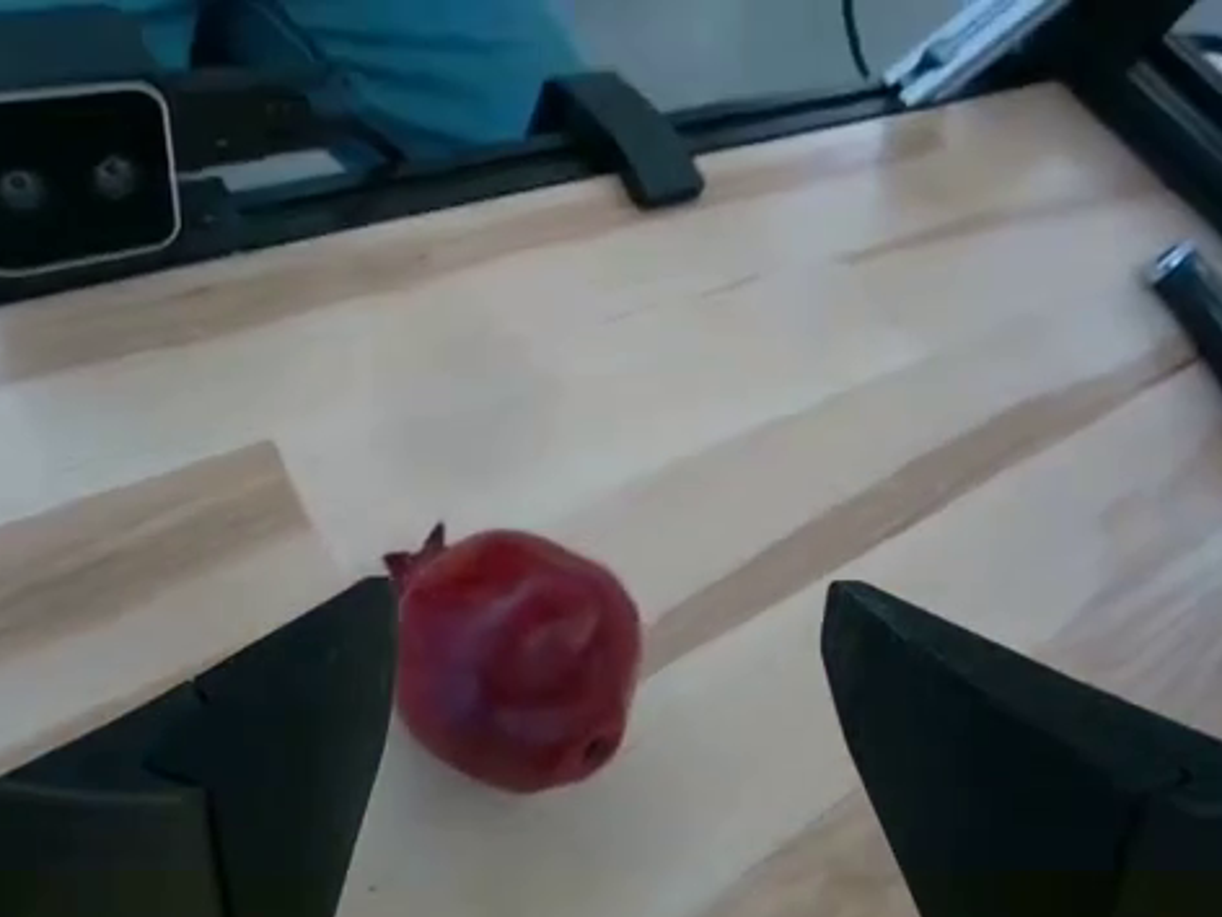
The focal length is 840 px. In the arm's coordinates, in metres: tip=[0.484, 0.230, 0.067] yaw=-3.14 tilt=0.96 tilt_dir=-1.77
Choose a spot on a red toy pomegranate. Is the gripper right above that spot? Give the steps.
Red toy pomegranate: at (513, 656)
Spot straight below the gripper: (538, 692)
Offset right in the picture ≈ -0.005 m
Offset up in the picture ≈ 0.005 m
Picture right, in the arm's axes = (cos(yaw), sin(yaw)) = (cos(-3.14), sin(-3.14)) = (-1.000, -0.002)
Picture up, in the arm's axes = (-sin(yaw), cos(yaw)) = (0.002, -1.000)
Move = offset right × picture right + offset up × picture up = -0.005 × (-1.000, -0.002) + 0.005 × (0.002, -1.000) = (0.005, -0.005) m
New position = tip + move = (0.484, 0.230) + (0.005, -0.005) = (0.489, 0.225) m
Length of the move = √(0.005² + (-0.005)²) = 0.007 m
Lined up (within 0.02 m)? 0.007 < 0.02, so yes
